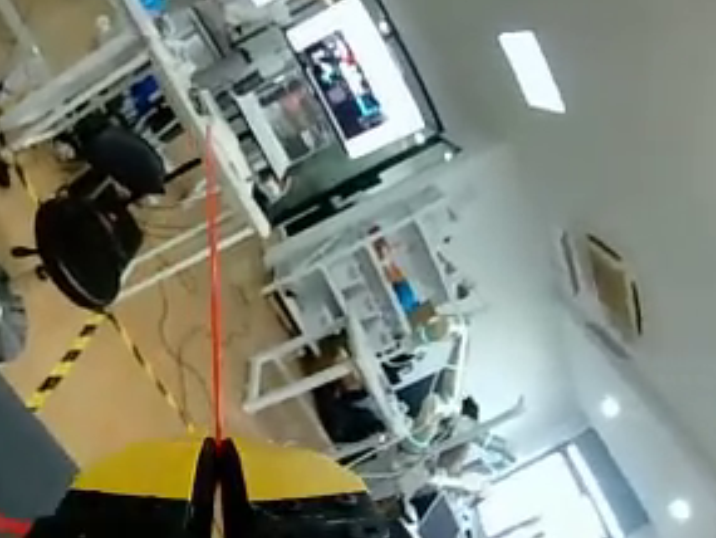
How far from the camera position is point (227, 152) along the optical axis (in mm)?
1780

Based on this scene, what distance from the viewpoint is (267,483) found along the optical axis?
0.084 m

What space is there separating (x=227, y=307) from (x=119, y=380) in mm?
1580

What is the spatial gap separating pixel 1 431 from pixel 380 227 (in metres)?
4.324

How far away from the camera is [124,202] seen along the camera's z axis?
91.58 inches

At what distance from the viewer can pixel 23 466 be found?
0.357m

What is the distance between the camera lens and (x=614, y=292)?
3785 millimetres

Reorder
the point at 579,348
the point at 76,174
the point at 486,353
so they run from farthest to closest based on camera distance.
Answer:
the point at 486,353 > the point at 579,348 > the point at 76,174

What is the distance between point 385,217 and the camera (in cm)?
478.0

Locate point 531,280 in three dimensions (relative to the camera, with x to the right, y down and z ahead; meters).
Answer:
(1.746, 0.143, 5.115)

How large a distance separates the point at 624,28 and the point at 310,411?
3.448 meters

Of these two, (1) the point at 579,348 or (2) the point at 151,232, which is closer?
(2) the point at 151,232

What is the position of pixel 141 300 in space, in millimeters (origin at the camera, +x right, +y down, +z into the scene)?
(-993, 160, 2319)

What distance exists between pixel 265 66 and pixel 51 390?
2.145 meters

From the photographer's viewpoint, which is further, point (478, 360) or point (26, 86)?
point (478, 360)

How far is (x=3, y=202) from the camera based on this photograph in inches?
61.00

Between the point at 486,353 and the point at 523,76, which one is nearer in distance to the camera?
the point at 523,76

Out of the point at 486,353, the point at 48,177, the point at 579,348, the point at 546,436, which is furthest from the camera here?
the point at 546,436

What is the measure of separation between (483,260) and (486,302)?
0.410 metres

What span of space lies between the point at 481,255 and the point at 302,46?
10.928ft

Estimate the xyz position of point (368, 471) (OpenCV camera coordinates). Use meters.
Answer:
(0.094, 1.027, 2.584)

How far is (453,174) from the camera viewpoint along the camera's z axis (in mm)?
4707

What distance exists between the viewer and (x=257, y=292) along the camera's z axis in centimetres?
430.1
